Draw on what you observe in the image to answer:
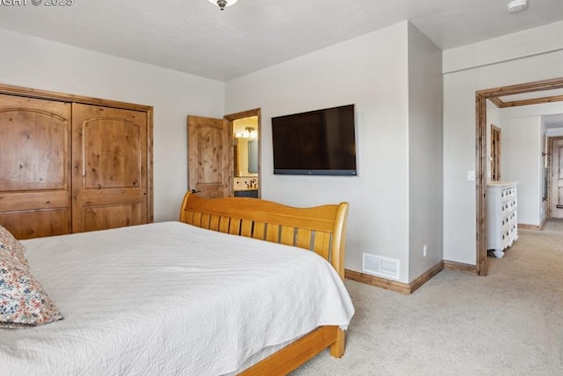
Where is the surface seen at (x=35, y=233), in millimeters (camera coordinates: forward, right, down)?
(3238, -2574, 469)

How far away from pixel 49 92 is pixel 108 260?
2.51 meters

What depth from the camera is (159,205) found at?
4.18m

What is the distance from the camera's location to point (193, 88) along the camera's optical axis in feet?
14.9

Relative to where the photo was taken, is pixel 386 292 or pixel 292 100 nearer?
pixel 386 292

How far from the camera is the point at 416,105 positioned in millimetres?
3242

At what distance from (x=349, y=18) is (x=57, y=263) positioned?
2.96m

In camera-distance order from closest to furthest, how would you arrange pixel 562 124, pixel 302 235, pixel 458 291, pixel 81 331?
pixel 81 331, pixel 302 235, pixel 458 291, pixel 562 124

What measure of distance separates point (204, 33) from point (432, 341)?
10.8ft

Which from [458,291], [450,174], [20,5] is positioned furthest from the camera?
[450,174]

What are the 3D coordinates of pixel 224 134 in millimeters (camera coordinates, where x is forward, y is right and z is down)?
(4898, -884, -836)

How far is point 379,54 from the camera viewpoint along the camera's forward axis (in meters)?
3.24

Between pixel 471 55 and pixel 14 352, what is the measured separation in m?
4.41

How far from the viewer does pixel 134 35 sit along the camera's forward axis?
10.3 ft

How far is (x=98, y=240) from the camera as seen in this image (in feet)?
7.24

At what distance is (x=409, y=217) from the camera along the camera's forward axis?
313cm

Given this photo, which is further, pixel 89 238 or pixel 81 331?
pixel 89 238

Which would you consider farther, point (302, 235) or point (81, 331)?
point (302, 235)

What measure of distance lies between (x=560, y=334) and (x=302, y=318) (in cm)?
201

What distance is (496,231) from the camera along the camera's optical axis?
14.5 feet

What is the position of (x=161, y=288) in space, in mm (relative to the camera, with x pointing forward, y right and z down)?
(1337, -508, 423)

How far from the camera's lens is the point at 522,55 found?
10.9 ft

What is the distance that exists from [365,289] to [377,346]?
1.07 meters
